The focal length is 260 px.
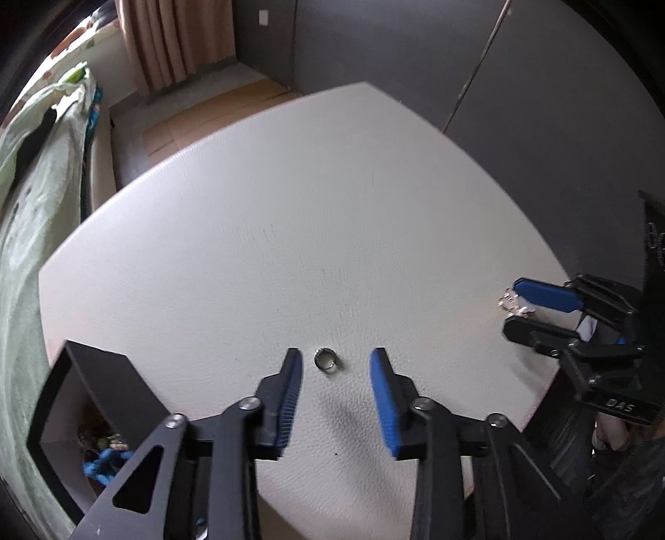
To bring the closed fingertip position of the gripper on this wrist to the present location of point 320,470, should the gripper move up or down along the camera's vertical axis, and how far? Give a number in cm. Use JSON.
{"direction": "down", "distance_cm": 6.7}

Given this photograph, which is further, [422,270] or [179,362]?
[422,270]

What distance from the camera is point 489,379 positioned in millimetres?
142

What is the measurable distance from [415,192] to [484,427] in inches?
6.78

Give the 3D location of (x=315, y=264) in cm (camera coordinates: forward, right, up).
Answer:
(15.7, -1.2, 1.5)

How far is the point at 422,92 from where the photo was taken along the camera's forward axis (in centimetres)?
47.9

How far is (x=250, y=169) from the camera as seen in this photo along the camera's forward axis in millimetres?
176

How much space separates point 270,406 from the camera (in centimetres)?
7.4

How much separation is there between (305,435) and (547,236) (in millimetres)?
637

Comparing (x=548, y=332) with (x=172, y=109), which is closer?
(x=548, y=332)

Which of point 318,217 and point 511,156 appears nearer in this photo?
point 318,217

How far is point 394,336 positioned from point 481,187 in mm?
167

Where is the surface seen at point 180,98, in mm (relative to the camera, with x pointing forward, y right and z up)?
(852, -786, 971)

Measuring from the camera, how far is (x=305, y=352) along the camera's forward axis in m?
0.139

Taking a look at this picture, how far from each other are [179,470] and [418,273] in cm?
16.2

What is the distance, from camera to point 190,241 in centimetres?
15.2

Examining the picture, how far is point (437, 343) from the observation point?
0.485 ft

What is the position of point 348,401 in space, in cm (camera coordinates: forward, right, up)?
(13.2, 0.8, -6.2)

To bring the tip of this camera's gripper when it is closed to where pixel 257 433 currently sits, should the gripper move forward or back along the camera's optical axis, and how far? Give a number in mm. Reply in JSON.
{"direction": "back", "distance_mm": 65}

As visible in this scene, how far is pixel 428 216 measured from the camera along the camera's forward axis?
17.8 centimetres

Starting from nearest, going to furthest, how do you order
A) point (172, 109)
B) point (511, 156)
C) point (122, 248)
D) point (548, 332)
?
point (548, 332) < point (122, 248) < point (511, 156) < point (172, 109)

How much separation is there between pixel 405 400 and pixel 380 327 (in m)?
0.072

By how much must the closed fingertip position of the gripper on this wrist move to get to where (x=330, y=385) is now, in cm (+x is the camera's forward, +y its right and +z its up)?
(0.4, -0.2, -1.8)

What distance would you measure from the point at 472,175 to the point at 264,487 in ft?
0.959

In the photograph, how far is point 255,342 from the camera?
5.42 inches

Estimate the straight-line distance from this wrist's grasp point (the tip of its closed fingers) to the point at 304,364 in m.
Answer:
0.019

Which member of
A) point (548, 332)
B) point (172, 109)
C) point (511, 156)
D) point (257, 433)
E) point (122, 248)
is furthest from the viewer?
point (172, 109)
